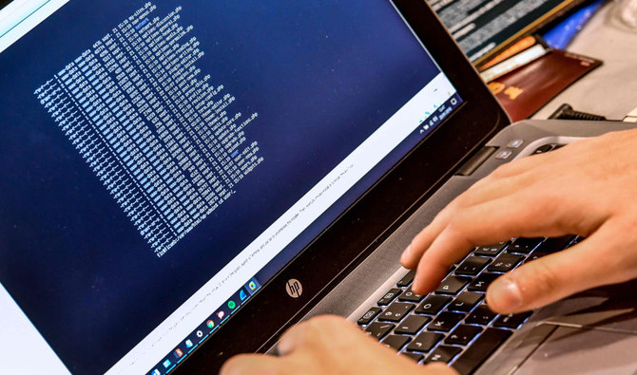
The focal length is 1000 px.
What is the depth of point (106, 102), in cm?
44.3
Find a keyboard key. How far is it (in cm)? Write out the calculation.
Pixel: (424, 342)
Endpoints: (407, 348), (442, 335)
Size in pixels = sqrt((442 - 407)**2 + (348 - 335)**2) = 37 px
Physical size ~ 1.6 cm
Distance = focal length * physical size / size in pixels = 1000 * 1.6 / 37 = 43.2 cm
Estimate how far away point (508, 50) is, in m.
0.641
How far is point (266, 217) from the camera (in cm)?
47.1
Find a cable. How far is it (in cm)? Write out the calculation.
Pixel: (574, 114)
Endpoints: (553, 112), (605, 119)
Size in pixels = sqrt((605 - 553)**2 + (119 - 112)**2) = 52 px
Physical size ~ 2.9 cm
Distance = focal length * physical size / size in pixels = 1000 * 2.9 / 52 = 55.8 cm
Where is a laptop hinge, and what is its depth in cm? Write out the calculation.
Pixel: (475, 161)
Endpoints: (455, 175), (496, 147)
Size in pixels = sqrt((496 - 455)**2 + (175 - 147)**2) = 50 px
Physical size ~ 2.6 cm
Distance = focal length * physical size / size in pixels = 1000 * 2.6 / 50 = 52.0 cm
